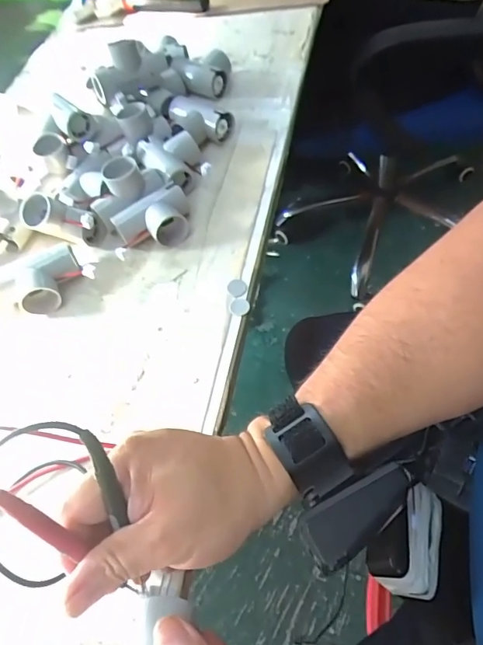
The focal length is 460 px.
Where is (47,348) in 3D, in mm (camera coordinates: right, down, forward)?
(-173, 23, 415)

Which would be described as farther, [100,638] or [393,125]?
[393,125]

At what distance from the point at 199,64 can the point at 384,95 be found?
41.7 cm

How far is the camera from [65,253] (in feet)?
1.420

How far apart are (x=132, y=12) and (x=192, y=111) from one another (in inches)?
15.63

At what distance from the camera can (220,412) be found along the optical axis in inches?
14.02

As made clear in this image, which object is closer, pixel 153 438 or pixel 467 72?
pixel 153 438

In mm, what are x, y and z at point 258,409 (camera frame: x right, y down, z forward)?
(42, 216, 1158)

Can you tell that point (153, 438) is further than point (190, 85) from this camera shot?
No

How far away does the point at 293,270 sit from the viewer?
1.391 m

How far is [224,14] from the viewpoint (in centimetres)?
72.2

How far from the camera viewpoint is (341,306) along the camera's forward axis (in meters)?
1.315

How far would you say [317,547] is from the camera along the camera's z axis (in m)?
0.251

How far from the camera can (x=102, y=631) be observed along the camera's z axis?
28.7 cm

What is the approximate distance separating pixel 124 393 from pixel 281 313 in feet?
3.167

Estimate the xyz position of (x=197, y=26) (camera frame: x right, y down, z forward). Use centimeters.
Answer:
(-7.0, -47.1, 73.8)

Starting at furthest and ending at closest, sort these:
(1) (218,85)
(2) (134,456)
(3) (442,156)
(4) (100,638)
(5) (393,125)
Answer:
(3) (442,156), (5) (393,125), (1) (218,85), (4) (100,638), (2) (134,456)

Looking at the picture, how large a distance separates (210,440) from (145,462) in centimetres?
4.3

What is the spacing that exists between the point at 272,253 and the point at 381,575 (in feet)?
4.027

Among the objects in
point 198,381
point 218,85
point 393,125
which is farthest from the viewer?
point 393,125

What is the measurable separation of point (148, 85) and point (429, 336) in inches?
18.59

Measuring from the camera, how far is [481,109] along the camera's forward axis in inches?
34.59

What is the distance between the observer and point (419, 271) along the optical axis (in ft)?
0.954
